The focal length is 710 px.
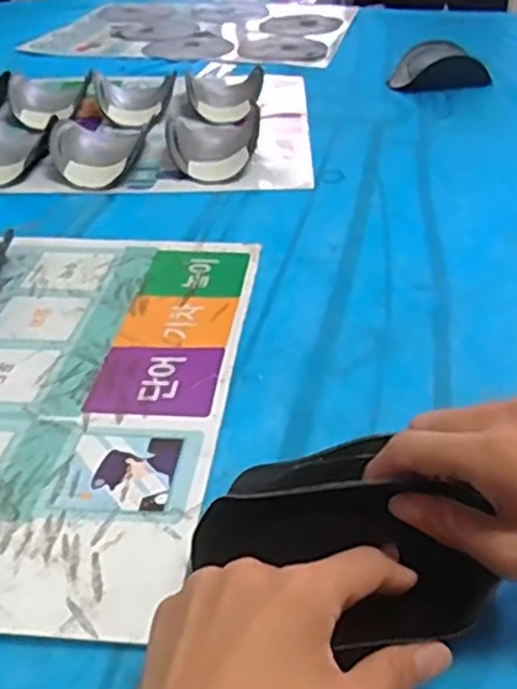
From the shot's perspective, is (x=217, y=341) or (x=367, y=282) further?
(x=367, y=282)

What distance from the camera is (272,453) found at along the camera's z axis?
448 millimetres

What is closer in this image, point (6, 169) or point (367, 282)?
point (367, 282)

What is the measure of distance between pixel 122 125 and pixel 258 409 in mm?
580

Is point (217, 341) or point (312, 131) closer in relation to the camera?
point (217, 341)

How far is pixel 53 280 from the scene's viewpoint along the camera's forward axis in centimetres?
62.7

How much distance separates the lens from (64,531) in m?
0.407

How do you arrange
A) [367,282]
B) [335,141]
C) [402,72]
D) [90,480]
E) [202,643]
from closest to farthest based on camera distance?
[202,643] < [90,480] < [367,282] < [335,141] < [402,72]

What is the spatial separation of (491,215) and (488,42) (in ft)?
2.285

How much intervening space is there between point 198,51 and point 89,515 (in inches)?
41.49

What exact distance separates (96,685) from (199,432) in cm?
16.1

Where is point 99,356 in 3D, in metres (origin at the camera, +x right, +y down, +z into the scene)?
(-0.117, 0.008, 0.536)

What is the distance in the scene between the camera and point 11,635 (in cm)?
36.0

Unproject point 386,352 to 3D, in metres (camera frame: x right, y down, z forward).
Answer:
(0.095, 0.006, 0.522)

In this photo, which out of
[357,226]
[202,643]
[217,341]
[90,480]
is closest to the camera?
[202,643]

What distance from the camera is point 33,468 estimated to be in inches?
17.60

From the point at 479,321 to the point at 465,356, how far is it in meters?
0.048

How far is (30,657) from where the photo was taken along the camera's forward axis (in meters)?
0.355

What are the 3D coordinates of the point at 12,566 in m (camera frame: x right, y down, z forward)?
(-0.128, 0.116, 0.390)

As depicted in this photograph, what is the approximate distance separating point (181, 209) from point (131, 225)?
0.178 feet

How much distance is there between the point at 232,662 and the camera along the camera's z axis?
0.871ft

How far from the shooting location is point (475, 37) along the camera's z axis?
1.233 metres

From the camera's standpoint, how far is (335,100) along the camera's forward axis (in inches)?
39.00
